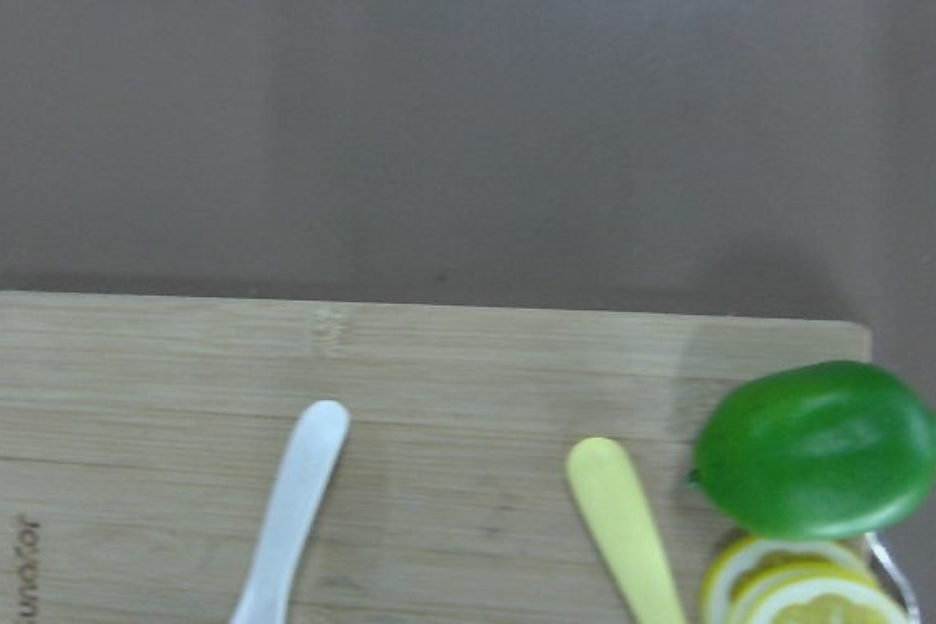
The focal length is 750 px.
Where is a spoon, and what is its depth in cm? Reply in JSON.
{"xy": [317, 440], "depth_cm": 27.0}
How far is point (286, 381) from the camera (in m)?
0.278
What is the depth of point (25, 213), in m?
0.311
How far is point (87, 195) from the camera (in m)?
0.307
